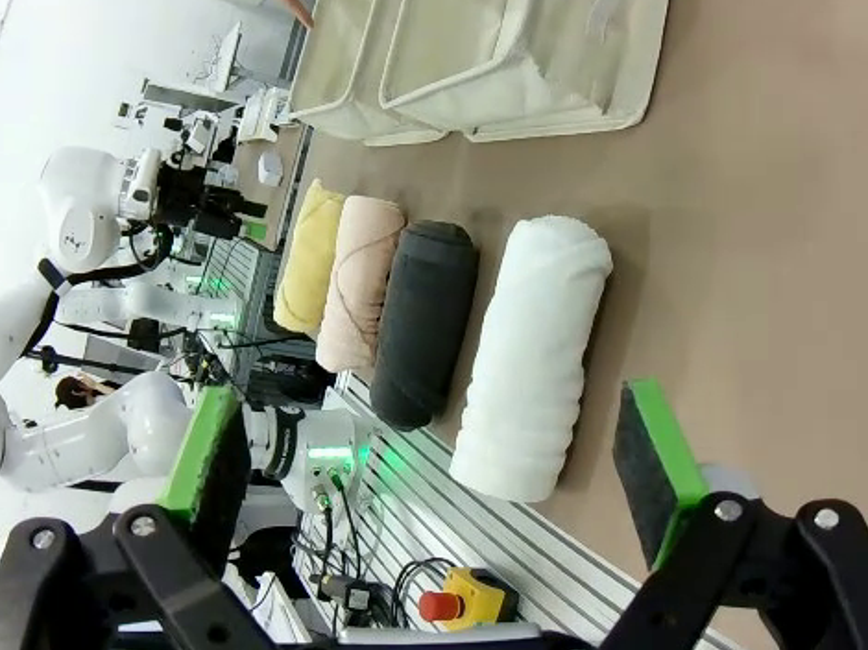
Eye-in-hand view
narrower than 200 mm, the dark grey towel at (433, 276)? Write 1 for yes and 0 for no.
1
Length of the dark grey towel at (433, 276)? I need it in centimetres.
About 20.9 cm
